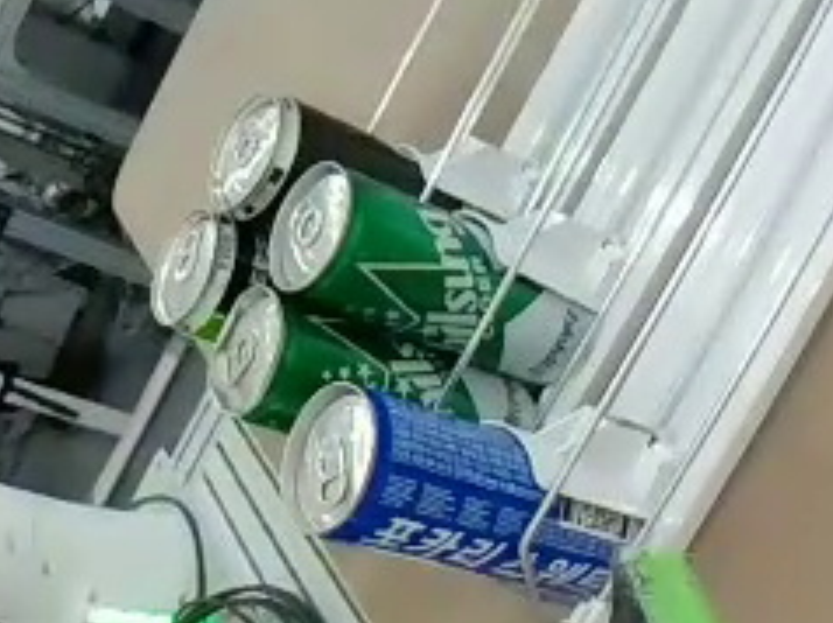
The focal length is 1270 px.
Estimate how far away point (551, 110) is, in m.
0.598
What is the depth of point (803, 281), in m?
0.440
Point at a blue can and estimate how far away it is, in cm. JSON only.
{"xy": [390, 474], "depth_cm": 39.6}
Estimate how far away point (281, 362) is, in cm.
46.3
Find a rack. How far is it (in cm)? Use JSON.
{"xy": [691, 169], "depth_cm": 50.8}
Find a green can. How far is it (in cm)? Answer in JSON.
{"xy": [372, 257], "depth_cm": 45.9}
